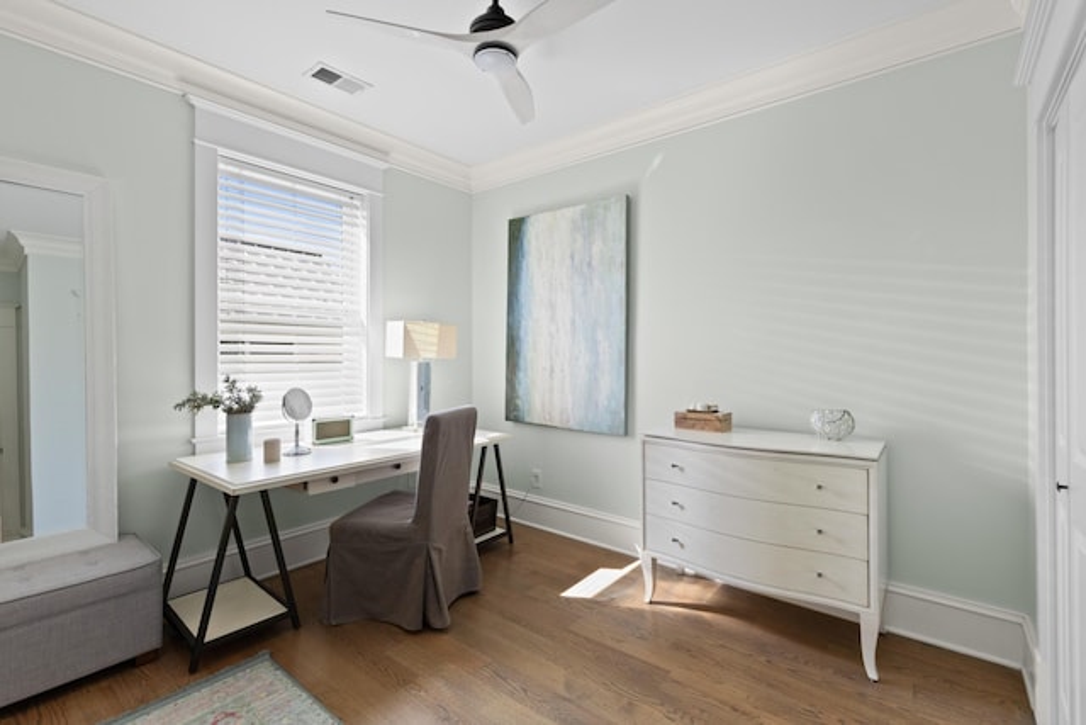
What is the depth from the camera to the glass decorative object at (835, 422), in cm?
228.5
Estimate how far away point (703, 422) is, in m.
2.549
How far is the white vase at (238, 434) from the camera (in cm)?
243.8
